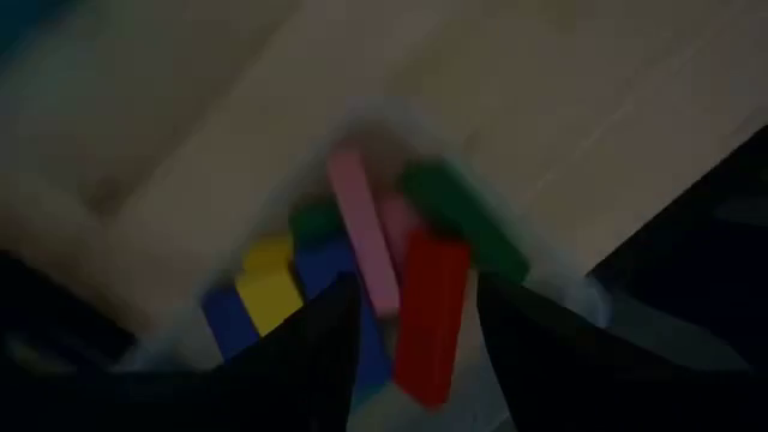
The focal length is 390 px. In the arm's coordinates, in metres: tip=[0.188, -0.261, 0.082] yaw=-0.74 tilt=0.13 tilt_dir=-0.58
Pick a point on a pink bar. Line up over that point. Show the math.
Pink bar: pixel (359, 228)
Going straight down, the gripper lands at: (392, 217)
Offset right in the picture ≈ -0.015 m
Offset up in the picture ≈ 0.000 m
Picture right, in the arm's axes = (cos(yaw), sin(yaw)) = (cos(-0.74), sin(-0.74)) = (0.738, -0.674)
Picture up, in the arm's axes = (-sin(yaw), cos(yaw)) = (0.674, 0.738)
Move = offset right · picture right + offset up · picture up = -0.015 · (0.738, -0.674) + 0.000 · (0.674, 0.738) = (-0.011, 0.010) m
New position = tip + move = (0.188, -0.261) + (-0.011, 0.010) = (0.177, -0.251) m
Distance to move = √((-0.011)² + 0.010²) = 0.015 m
Lined up to begin with (within 0.02 m)? 0.015 < 0.02, so yes
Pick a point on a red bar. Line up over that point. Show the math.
Red bar: pixel (427, 315)
Going straight down, the gripper lands at: (392, 217)
Offset right in the picture ≈ 0.012 m
Offset up in the picture ≈ -0.035 m
Picture right, in the arm's axes = (cos(yaw), sin(yaw)) = (cos(-0.74), sin(-0.74)) = (0.738, -0.674)
Picture up, in the arm's axes = (-sin(yaw), cos(yaw)) = (0.674, 0.738)
Move = offset right · picture right + offset up · picture up = 0.012 · (0.738, -0.674) + (-0.035) · (0.674, 0.738) = (-0.015, -0.034) m
New position = tip + move = (0.188, -0.261) + (-0.015, -0.034) = (0.173, -0.295) m
Distance to move = √((-0.015)² + (-0.034)²) = 0.037 m
Lined up to begin with (within 0.02 m)? 0.037 ≥ 0.02, so no
